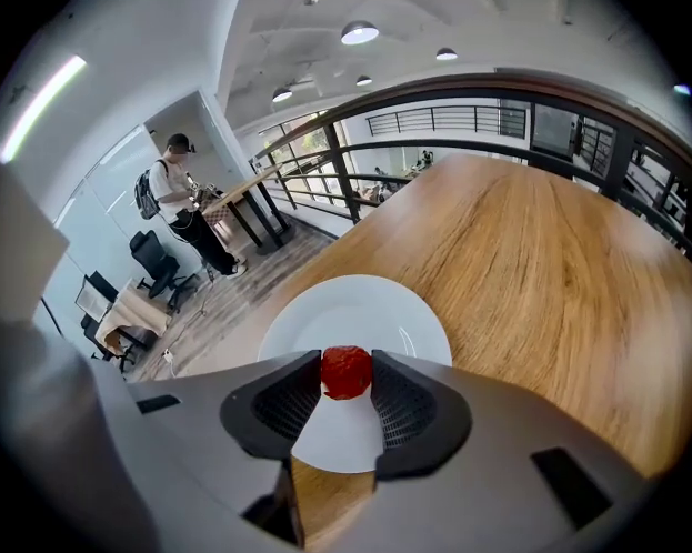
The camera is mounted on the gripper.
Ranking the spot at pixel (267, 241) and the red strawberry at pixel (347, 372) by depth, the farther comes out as the spot at pixel (267, 241).
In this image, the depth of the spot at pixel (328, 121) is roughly 2.2 feet.
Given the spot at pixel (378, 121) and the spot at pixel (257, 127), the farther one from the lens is the spot at pixel (378, 121).
